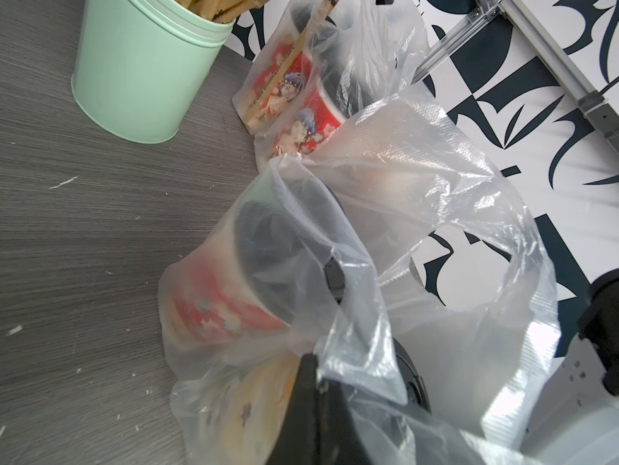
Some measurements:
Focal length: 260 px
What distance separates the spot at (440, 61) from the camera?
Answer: I'd say 69.9 cm.
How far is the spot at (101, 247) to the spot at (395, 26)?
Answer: Best guess: 38.0 cm.
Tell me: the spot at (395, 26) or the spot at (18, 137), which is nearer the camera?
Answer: The spot at (18, 137) sits closer.
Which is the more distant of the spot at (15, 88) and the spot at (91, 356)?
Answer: The spot at (15, 88) lies farther out.
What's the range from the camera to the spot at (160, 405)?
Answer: About 21.4 cm from the camera.
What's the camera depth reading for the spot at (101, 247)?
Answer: About 22.9 cm from the camera.
